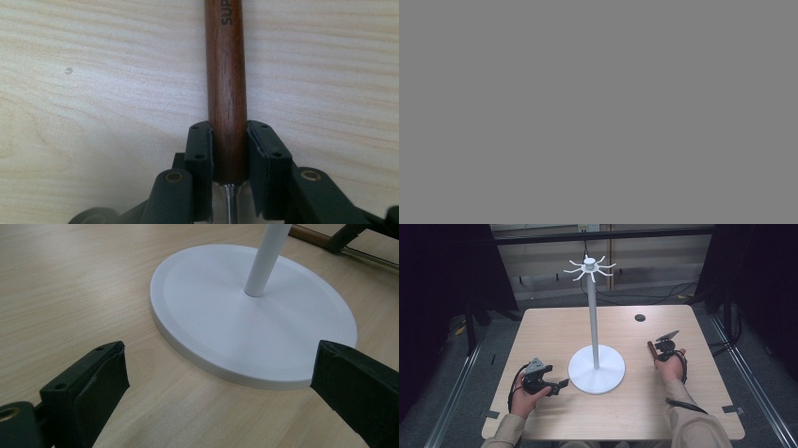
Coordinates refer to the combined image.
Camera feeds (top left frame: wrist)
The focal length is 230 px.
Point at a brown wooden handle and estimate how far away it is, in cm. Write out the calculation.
Location: (225, 79)
Edges: (208, 92), (245, 90)
Size in the image = sqrt((245 - 208)**2 + (92 - 90)**2) = 37 px
Real size ~ 1.4 cm
Distance from the camera = focal length * real size / size in the image = 230 * 1.4 / 37 = 8.7 cm
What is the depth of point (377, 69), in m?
0.111
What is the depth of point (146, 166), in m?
0.110
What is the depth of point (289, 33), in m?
0.113
